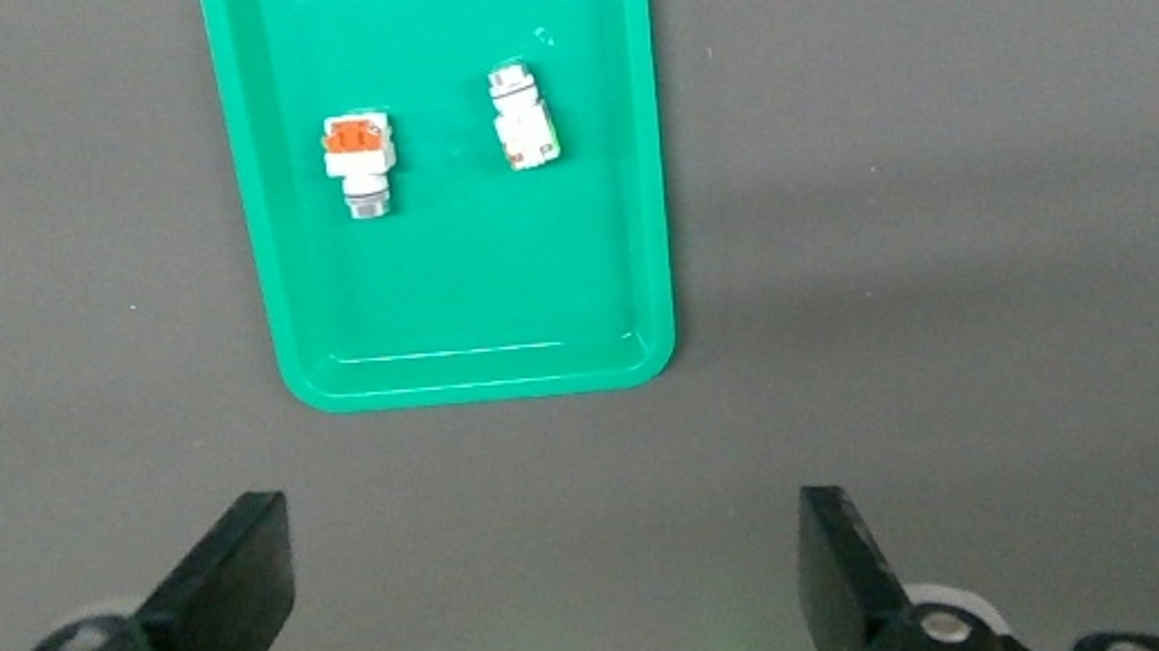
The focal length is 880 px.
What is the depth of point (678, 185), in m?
0.574
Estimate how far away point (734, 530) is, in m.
0.644
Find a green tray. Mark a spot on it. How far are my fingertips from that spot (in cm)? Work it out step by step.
Where the fingertips would meet: pixel (548, 546), depth ≈ 16.4 cm
Green tray: pixel (462, 309), depth ≈ 59.5 cm
Forward = object depth - fingertip depth = 59.5 - 16.4 = 43.1 cm
Right of the fingertips ≈ -8.5 cm
Down from the fingertips ≈ 0.1 cm
Straight-line distance = sqrt(forward^2 + right^2 + down^2) = sqrt(43.1^2 + (-8.5)^2 + 0.1^2) = 43.9 cm
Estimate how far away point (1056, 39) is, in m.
0.548
